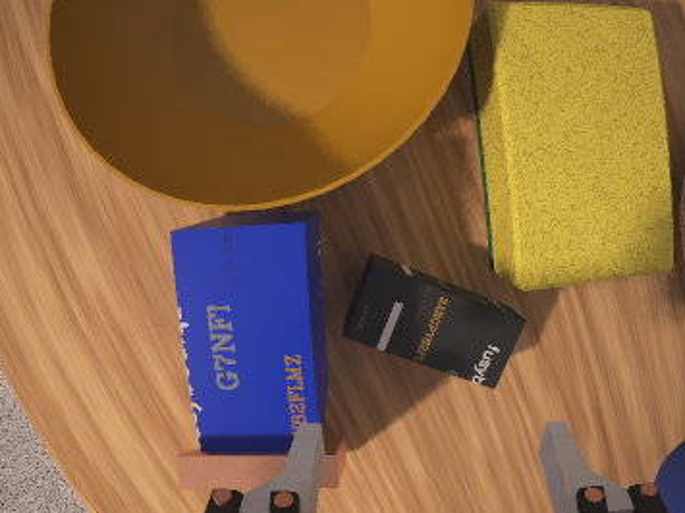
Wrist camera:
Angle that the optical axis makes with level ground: 82 deg
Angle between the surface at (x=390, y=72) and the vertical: 47 deg
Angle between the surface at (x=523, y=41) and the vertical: 90 deg
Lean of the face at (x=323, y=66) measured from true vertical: 90 deg
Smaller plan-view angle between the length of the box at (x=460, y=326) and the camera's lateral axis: 21 deg
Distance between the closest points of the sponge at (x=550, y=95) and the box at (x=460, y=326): 0.011 m
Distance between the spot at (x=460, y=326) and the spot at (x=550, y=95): 0.092 m
